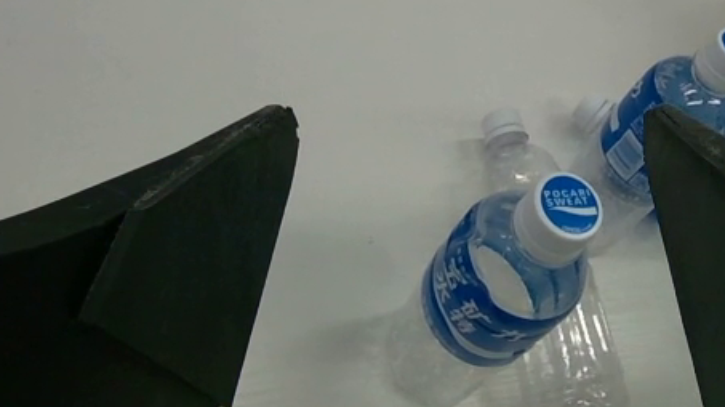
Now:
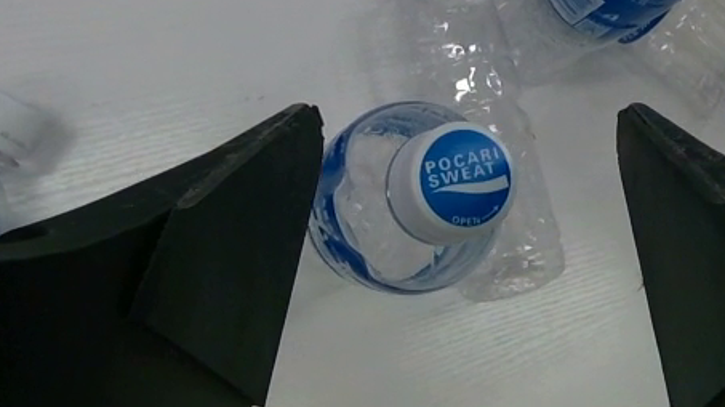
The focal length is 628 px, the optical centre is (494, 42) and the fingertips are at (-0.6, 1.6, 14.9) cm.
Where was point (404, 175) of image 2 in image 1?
[529, 200]
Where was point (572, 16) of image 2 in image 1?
[627, 172]
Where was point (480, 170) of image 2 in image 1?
[579, 201]
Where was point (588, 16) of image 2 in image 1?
[639, 170]
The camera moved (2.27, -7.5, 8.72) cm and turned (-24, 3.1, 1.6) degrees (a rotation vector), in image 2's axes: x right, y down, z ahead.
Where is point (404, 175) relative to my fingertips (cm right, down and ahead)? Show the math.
Match in image 1: (529, 200)
Lens distortion: small
Corrected for the turn = (529, 200) rotated by (24, -3.1, -1.6) degrees = (495, -68)
Disparity in y = -68 − 175 = -243 px
Pixels from centre = -68 − 42 = -110 px
Depth = (focal length × move down − pixels from centre × move ahead) / disparity = (628 × (-7.5) − (-110) × 8.72) / (-243) = (-4710 − (-959.2)) / (-243) = -3750.8 / (-243) = 15.4 cm
Right of the camera = (x − centre x) × depth / focal length = (404 − 494) × 15.4 / 628 = -2.2 cm
Down from the camera = (y − centre y) × depth / focal length = (175 − 42) × 15.4 / 628 = 3.3 cm
From the fingertips = (right, down, depth) − fingertips = (-2.2, 3.3, 15.4) − (-0.6, 1.6, 14.9) = (-1.6, 1.7, 0.5) cm
Between the fingers? maybe
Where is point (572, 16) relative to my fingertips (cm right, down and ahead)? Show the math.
Match in image 1: (627, 172)
Lens distortion: small
Corrected for the turn = (627, 172) rotated by (24, -3.1, -1.6) degrees = (592, -98)
Disparity in y = -98 − 16 = -114 px
Pixels from centre = -98 − 42 = -140 px
Depth = (focal length × move down − pixels from centre × move ahead) / disparity = (628 × (-7.5) − (-140) × 8.72) / (-114) = (-4710 − (-1220.8)) / (-114) = -3489.2 / (-114) = 30.6 cm
Right of the camera = (x − centre x) × depth / focal length = (572 − 494) × 30.6 / 628 = 3.8 cm
Down from the camera = (y − centre y) × depth / focal length = (16 − 42) × 30.6 / 628 = -1.3 cm
From the fingertips = (right, down, depth) − fingertips = (3.8, -1.3, 30.6) − (-0.6, 1.6, 14.9) = (4.4, -2.9, 15.7) cm
Between the fingers? no
